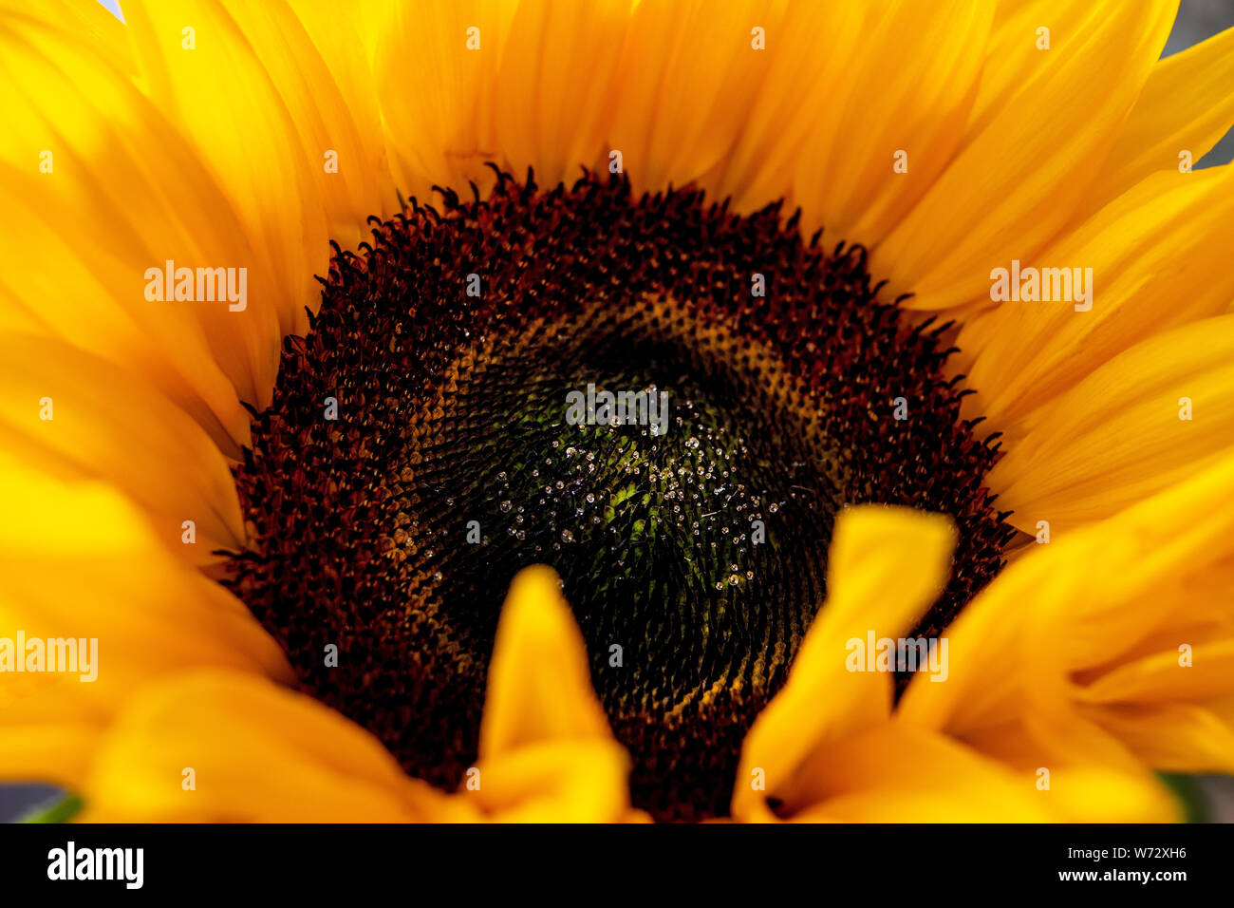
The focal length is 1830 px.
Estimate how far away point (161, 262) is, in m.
0.203
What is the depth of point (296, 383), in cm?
22.8
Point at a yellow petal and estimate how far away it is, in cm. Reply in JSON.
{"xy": [248, 760], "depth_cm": 16.0}
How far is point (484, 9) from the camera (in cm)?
22.5
